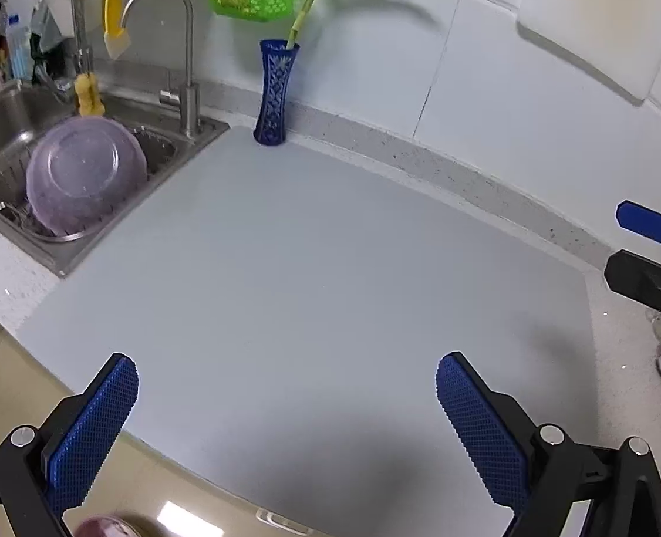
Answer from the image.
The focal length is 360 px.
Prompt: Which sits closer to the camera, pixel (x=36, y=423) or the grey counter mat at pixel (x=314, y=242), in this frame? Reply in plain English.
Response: The grey counter mat at pixel (x=314, y=242), by the look of it.

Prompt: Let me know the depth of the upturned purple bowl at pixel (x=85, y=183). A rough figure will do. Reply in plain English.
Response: About 408 mm from the camera.

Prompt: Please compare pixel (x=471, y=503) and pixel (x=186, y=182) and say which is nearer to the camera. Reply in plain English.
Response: Pixel (x=471, y=503) sits closer.

